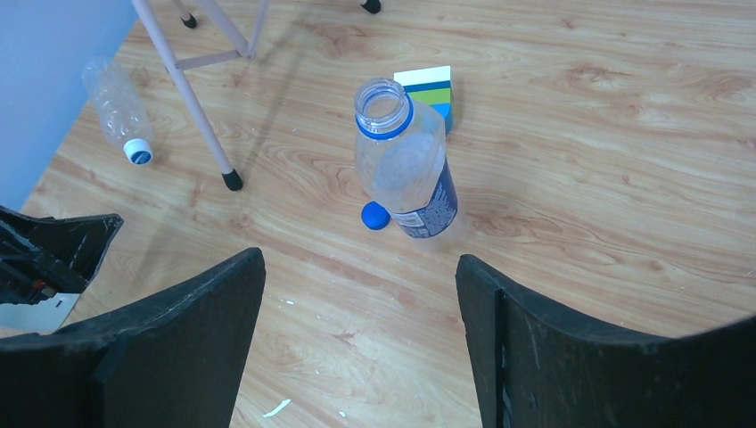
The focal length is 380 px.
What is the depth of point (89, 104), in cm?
64.2
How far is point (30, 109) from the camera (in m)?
0.60
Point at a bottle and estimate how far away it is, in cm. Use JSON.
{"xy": [114, 97], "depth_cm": 57.0}
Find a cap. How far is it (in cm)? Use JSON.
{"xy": [376, 218], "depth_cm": 40.9}
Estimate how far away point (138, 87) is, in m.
0.62
